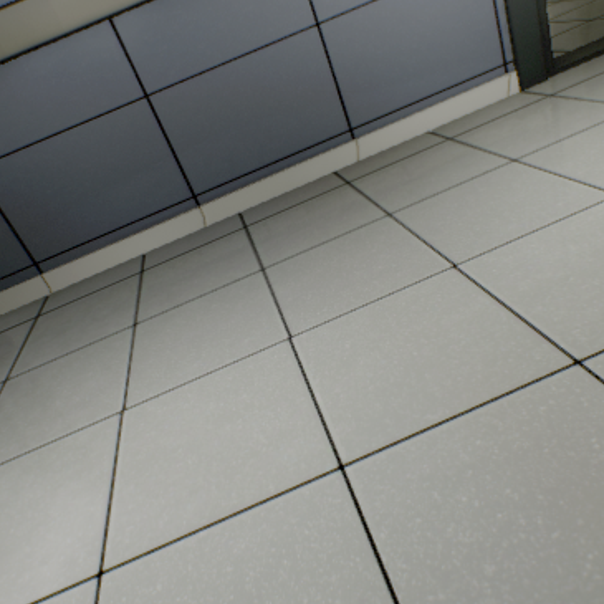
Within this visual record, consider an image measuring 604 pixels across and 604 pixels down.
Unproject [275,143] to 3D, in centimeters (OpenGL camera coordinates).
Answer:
(-13, 76, -246)

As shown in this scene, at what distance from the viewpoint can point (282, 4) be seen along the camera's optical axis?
221 cm

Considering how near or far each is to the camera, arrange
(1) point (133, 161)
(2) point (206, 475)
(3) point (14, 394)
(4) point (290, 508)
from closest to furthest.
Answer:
(4) point (290, 508), (2) point (206, 475), (3) point (14, 394), (1) point (133, 161)

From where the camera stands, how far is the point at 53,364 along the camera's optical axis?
185cm

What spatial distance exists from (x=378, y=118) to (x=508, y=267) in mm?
1387

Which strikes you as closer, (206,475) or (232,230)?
(206,475)

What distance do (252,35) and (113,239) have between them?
1.13 meters

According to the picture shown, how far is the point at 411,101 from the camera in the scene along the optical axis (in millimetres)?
2523

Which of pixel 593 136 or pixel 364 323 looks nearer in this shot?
pixel 364 323

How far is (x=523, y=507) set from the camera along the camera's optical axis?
0.85m

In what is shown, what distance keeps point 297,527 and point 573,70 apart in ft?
8.55

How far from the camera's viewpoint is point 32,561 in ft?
3.62

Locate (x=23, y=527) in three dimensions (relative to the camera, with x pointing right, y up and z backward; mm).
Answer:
(-631, -506, -1201)

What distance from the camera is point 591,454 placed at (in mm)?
887

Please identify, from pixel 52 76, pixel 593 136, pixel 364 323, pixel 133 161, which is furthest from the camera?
pixel 133 161

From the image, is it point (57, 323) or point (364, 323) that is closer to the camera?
point (364, 323)

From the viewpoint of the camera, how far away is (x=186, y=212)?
2.50m

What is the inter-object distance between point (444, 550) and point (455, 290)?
713mm

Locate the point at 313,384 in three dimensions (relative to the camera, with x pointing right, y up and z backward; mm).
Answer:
(25, -193, -1271)

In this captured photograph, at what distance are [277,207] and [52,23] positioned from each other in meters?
1.17

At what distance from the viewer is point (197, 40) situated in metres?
2.20

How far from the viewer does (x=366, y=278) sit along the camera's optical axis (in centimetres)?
160

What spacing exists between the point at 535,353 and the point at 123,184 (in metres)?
1.94
